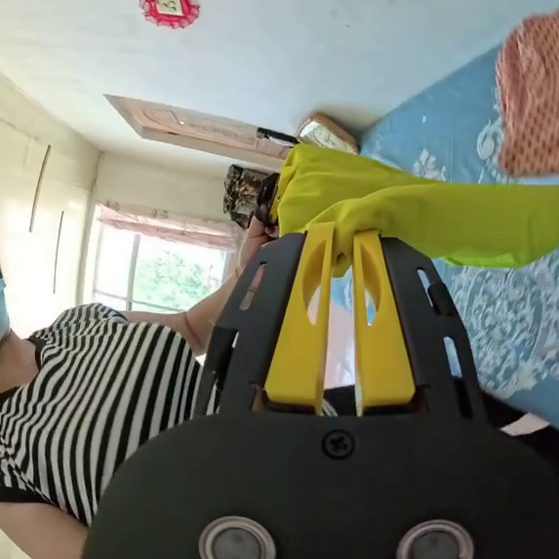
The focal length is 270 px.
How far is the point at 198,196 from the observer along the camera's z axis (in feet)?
11.959

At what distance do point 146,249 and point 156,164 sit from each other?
1.208 metres

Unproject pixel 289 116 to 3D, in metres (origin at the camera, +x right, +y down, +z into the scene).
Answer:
(0.024, -0.973, 1.466)

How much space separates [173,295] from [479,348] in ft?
13.460

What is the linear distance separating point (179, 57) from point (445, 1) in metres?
1.157

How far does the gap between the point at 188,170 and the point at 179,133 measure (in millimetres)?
1081

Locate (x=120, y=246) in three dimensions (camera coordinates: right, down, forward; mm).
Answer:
(-2393, -402, 3793)

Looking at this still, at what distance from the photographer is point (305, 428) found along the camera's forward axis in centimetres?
5.3

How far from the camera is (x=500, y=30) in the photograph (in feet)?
1.262

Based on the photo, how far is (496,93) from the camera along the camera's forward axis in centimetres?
49.5

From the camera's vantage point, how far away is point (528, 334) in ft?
1.387

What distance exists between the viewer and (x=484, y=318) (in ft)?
1.848

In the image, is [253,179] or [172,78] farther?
[253,179]

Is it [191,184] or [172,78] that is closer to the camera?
[172,78]

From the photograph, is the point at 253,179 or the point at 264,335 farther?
the point at 253,179

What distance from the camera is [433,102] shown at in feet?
2.540

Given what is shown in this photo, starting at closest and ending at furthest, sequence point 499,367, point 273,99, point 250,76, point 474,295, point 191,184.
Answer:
point 499,367
point 474,295
point 250,76
point 273,99
point 191,184

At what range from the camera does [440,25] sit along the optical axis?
1.577 ft

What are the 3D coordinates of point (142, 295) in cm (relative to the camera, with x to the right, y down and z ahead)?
(-209.7, 28.7, 402.9)

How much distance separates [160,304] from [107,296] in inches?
34.22

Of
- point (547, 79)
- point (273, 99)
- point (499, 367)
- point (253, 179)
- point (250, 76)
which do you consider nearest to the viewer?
point (547, 79)

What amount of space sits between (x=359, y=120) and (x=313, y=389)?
61.76 inches

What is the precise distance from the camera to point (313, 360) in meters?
0.071
